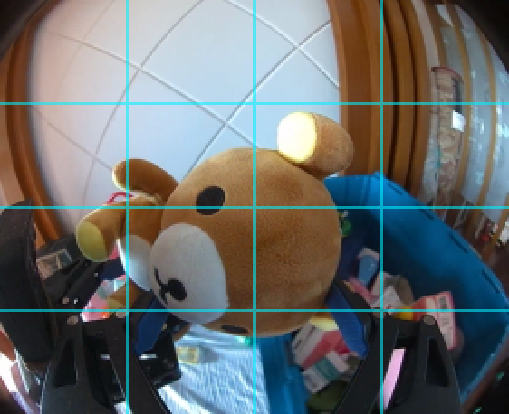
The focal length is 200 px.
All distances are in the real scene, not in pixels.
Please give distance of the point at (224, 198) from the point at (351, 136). 0.722 m.
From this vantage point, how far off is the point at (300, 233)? 0.072 m.
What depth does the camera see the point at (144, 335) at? 0.063 m.
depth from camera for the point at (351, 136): 0.613 m.
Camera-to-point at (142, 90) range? 0.536 m.
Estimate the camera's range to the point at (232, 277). 0.068 m.
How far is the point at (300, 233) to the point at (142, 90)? 0.787 m.
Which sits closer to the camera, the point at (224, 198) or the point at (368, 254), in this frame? The point at (224, 198).
